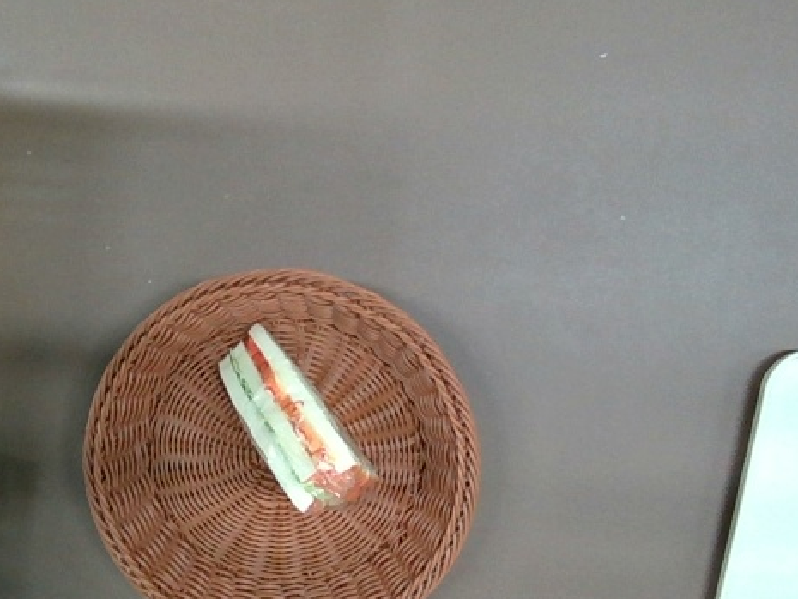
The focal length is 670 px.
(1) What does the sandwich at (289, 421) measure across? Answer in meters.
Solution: 0.052
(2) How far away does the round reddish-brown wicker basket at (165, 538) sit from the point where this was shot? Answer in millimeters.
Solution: 535
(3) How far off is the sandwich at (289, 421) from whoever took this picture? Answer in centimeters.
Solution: 43.8
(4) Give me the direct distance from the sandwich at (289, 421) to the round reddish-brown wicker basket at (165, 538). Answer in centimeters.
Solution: 17.4
